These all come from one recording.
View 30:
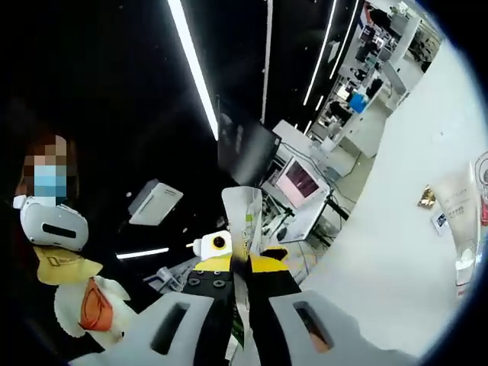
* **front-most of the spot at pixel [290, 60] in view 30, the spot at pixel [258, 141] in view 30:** spot at pixel [258, 141] in view 30
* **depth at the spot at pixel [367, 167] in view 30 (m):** 2.26
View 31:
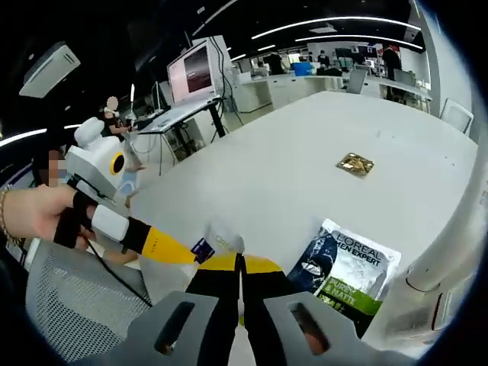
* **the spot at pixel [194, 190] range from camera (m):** 0.33
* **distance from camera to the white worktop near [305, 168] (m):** 0.28
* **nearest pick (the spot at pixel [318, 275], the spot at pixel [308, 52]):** spot at pixel [318, 275]
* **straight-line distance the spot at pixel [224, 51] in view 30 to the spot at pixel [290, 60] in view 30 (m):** 1.97
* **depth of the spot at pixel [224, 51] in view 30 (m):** 1.81
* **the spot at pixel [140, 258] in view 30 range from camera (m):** 3.56
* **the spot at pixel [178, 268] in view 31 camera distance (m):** 0.19
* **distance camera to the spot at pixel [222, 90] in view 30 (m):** 2.44
